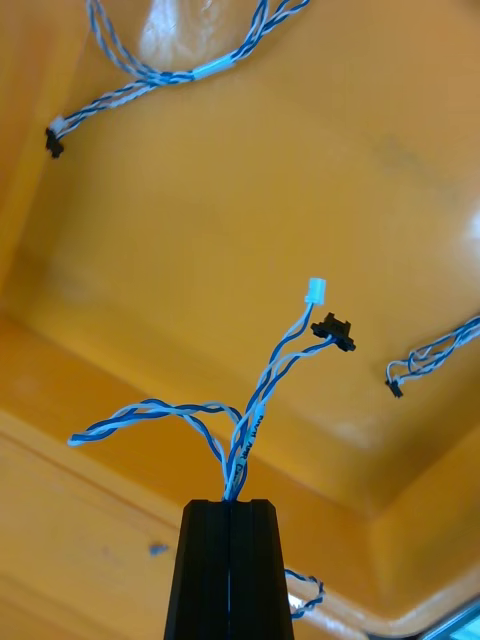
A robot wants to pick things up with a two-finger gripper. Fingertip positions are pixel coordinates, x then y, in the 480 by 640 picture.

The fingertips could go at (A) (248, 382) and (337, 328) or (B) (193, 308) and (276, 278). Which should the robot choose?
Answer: A

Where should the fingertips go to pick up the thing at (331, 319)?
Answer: [[257, 346], [280, 398]]

